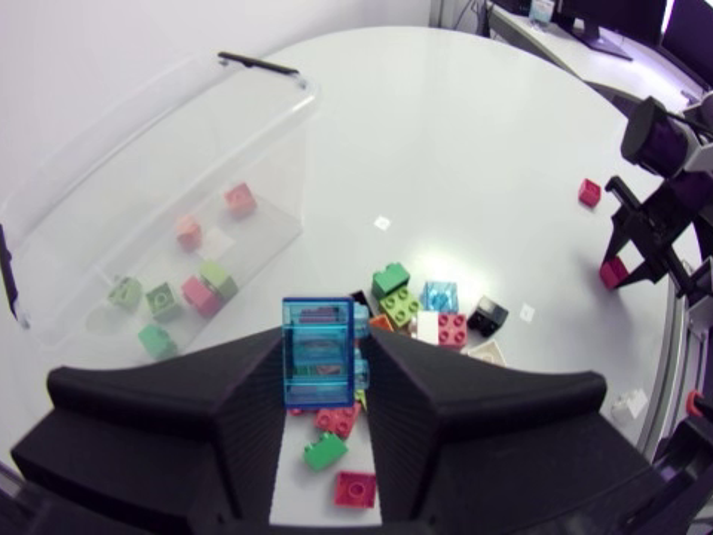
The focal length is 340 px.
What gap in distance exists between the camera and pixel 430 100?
0.53 m

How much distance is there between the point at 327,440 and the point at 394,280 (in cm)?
15.6

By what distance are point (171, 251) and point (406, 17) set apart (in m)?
1.22

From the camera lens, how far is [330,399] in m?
0.10

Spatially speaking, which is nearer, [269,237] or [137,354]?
[137,354]

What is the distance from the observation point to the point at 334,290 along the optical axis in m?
0.34

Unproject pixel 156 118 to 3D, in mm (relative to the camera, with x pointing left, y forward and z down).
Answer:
(206, 280, -154)

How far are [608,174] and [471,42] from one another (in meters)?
0.50

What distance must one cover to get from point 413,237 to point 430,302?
91mm

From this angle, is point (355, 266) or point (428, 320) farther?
point (355, 266)

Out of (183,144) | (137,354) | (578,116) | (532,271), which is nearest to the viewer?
(137,354)

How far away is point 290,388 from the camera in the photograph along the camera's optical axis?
9.7 cm

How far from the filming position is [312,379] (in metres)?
0.10

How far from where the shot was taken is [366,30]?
698 millimetres

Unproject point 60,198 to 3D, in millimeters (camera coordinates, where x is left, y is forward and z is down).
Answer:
(285, 227, -61)

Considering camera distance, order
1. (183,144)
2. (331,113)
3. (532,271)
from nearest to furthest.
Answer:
(183,144)
(532,271)
(331,113)

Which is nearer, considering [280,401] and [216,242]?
[280,401]

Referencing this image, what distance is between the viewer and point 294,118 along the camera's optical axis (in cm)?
21.8

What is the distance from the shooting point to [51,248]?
9.29 inches

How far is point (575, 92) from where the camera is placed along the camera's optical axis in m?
0.60

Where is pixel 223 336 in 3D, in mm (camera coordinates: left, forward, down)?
(132, 314, 71)

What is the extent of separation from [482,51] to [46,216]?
2.948ft

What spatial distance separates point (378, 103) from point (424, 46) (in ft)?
0.98
